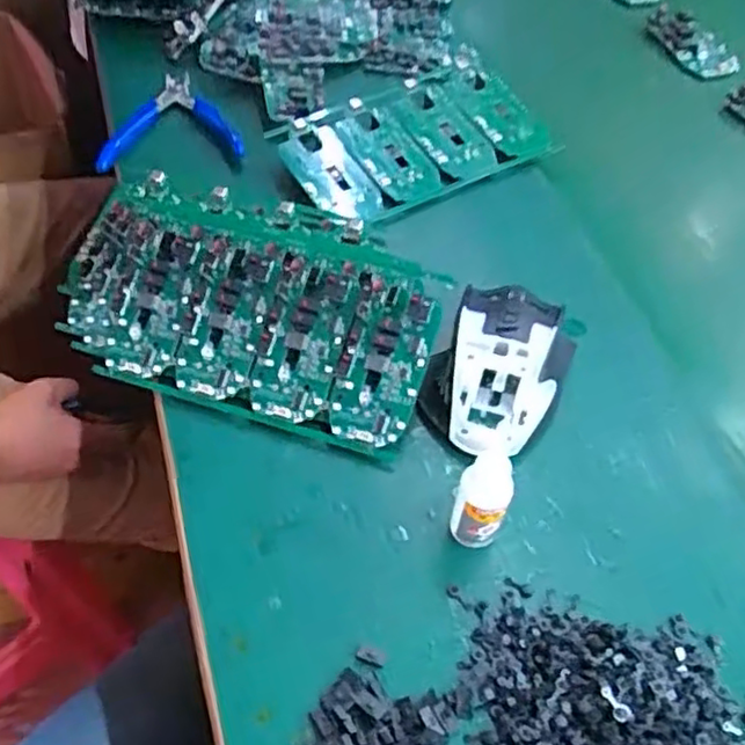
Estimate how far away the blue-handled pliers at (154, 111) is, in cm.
58.6
